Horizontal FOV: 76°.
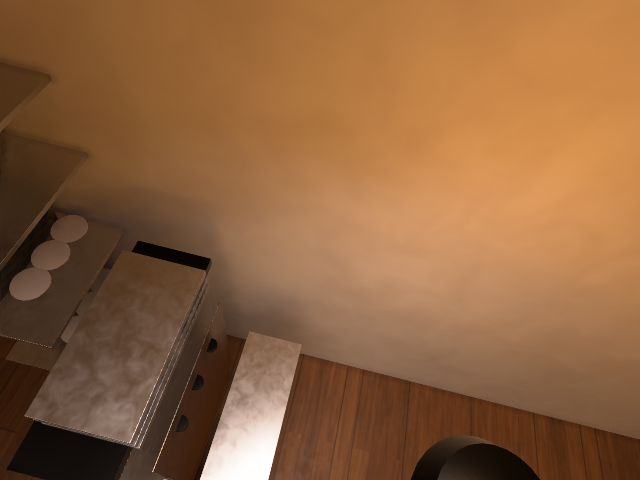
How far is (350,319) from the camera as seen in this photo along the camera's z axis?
268.7 cm

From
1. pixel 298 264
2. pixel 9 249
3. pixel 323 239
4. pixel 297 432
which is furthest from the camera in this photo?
pixel 297 432

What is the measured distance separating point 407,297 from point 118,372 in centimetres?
148.4

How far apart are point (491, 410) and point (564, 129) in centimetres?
278.7

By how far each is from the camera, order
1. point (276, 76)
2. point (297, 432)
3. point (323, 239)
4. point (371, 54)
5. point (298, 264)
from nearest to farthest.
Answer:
point (371, 54) < point (276, 76) < point (323, 239) < point (298, 264) < point (297, 432)

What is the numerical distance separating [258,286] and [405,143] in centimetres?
147.7

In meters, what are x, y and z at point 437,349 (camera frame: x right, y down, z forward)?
(0.795, 0.740, 2.778)

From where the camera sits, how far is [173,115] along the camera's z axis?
5.122 ft

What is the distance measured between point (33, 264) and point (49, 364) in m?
0.776

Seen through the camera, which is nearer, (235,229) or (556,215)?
(556,215)

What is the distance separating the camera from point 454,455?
123.1 cm

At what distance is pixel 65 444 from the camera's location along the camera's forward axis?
4.653ft

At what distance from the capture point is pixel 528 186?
58.03 inches

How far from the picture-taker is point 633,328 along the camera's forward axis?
206.8 centimetres

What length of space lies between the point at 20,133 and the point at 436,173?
1.823m

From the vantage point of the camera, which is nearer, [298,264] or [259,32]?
[259,32]

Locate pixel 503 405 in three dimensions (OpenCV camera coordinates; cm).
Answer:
(151.2, 136.4, 338.5)

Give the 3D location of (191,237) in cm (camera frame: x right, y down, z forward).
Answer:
(-71.0, -1.4, 226.9)

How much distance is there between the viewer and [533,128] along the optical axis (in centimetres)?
128.3

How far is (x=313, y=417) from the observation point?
10.360ft

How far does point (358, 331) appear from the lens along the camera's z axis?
2814 millimetres

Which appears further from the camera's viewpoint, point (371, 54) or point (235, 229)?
point (235, 229)

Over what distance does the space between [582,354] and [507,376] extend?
61.3 cm
